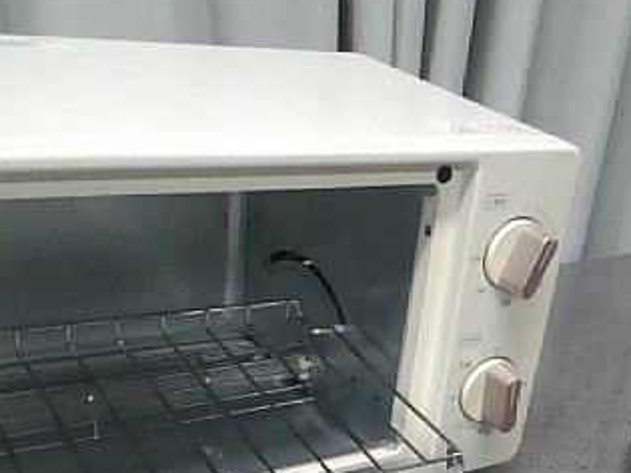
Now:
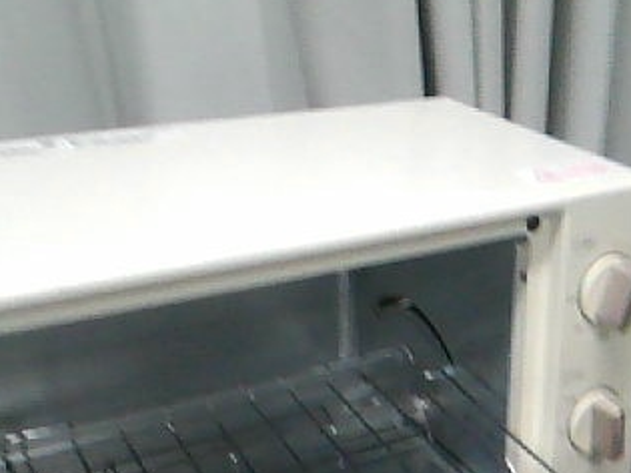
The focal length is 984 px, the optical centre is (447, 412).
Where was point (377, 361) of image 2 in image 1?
[263, 311]
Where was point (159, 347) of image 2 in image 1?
[19, 275]
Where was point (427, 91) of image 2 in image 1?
[337, 49]
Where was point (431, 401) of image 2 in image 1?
[319, 359]
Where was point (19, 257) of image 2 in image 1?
out of view
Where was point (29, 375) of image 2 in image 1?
out of view
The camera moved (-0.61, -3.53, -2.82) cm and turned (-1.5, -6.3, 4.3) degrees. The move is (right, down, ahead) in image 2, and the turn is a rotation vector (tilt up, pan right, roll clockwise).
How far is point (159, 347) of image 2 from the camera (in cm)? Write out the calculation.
In image 1: (19, 275)
Lens distortion: small
Corrected for the turn = (19, 275) rotated by (1.5, 6.3, -4.3) degrees = (131, 282)
Parallax in y = 282 − 347 = -65 px
Pixels from centre = 282 − 412 = -130 px
Depth = (focal length × move down − pixels from centre × move ahead) / parallax = (984 × (-3.53) − (-130) × (-2.82)) / (-65) = (-3473.52 − 366.6) / (-65) = -3840.12 / (-65) = 59.1 cm
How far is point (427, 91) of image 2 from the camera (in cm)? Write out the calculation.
In image 1: (337, 49)
Lens distortion: small
Corrected for the turn = (337, 49) rotated by (1.5, 6.3, -4.3) degrees = (417, 28)
Parallax in y = 28 − 91 = -63 px
Pixels from centre = 28 − 412 = -384 px
Depth = (focal length × move down − pixels from centre × move ahead) / parallax = (984 × (-3.53) − (-384) × (-2.82)) / (-63) = (-3473.52 − 1082.88) / (-63) = -4556.4 / (-63) = 72.3 cm
